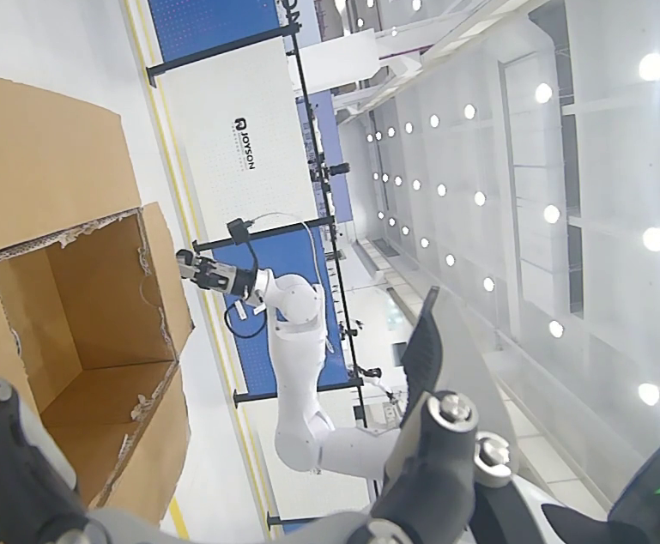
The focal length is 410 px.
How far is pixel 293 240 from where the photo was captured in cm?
329.9

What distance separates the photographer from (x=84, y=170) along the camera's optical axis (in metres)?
0.352

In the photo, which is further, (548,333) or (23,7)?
(548,333)

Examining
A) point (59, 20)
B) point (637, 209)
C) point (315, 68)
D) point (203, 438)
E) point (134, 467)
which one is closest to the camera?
point (134, 467)

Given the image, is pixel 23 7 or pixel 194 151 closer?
pixel 23 7

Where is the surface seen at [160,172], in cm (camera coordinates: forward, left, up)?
(278.2, 119.3, 72.5)

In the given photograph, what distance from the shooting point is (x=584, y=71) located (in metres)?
4.919

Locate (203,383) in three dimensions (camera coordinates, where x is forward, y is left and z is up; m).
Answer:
(3.037, 0.951, -0.858)

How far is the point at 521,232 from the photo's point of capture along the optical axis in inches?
243.25

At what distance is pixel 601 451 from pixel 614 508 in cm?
579.0

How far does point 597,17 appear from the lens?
4.651 m

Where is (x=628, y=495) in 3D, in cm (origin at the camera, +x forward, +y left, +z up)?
(52.9, -34.3, -25.7)

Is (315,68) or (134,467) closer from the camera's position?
(134,467)

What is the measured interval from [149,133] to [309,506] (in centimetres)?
359.0

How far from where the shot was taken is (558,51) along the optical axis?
5.172 m

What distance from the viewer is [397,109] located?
7.927 m

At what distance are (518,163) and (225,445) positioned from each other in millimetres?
5123

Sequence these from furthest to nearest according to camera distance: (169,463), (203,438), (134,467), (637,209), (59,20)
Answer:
(637,209) → (203,438) → (59,20) → (169,463) → (134,467)

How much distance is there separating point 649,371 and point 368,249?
439.7cm

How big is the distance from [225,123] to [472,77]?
477.6 cm

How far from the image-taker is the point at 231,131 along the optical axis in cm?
300.6

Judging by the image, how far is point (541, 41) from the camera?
208.31 inches

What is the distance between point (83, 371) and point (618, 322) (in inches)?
225.75
